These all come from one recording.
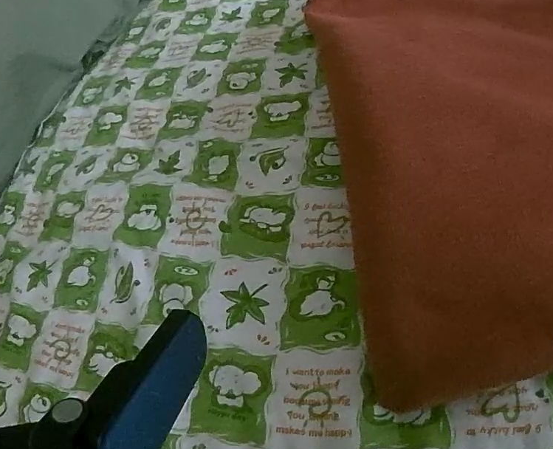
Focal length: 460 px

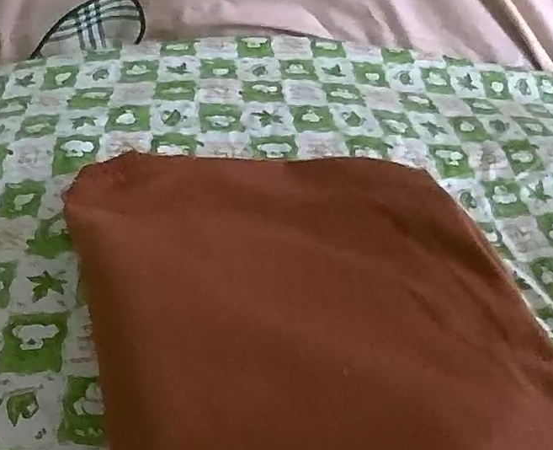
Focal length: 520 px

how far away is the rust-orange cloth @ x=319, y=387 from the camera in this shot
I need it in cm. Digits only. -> 20.8
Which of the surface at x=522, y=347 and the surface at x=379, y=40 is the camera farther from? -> surface at x=379, y=40
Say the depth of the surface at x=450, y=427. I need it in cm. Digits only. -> 20.2
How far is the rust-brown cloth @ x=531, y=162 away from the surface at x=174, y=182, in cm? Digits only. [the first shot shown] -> 21.9
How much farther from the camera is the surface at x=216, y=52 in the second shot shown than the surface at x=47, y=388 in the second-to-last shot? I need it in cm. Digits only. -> 31.6
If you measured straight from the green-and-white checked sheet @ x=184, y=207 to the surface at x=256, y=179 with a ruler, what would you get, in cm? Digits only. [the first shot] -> 4.9
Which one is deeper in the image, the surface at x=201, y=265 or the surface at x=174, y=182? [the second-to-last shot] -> surface at x=174, y=182
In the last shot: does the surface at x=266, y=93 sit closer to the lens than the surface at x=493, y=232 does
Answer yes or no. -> no
